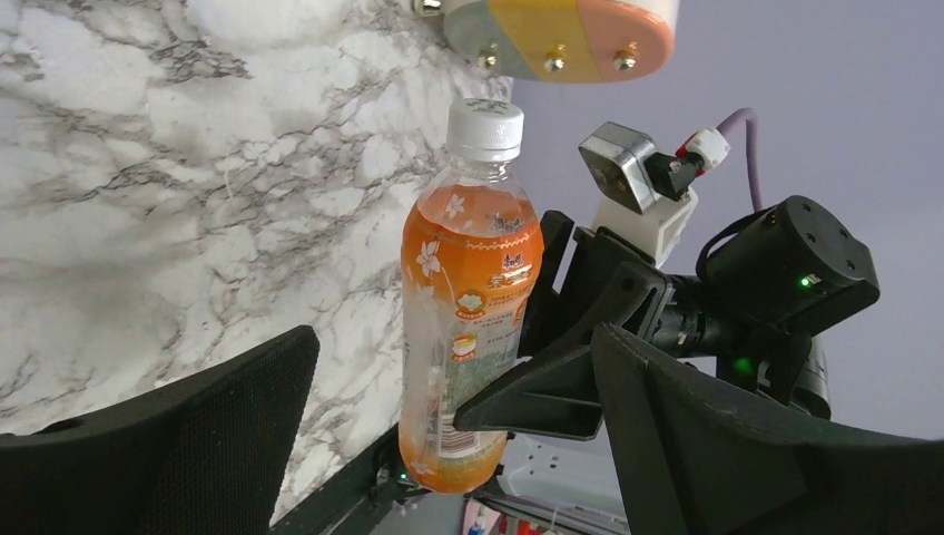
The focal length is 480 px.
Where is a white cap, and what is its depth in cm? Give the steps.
Position in the image: (487, 122)
Opposite edges: (449, 126), (522, 135)
Apparent span = √((522 - 449)² + (135 - 126)²) = 74 px
Real span ≈ 2.9 cm
Distance = focal length · real span / apparent span = 480 · 2.9 / 74 = 18.8 cm
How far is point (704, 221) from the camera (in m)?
0.785
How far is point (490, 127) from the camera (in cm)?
18.5
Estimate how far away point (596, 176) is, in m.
0.282
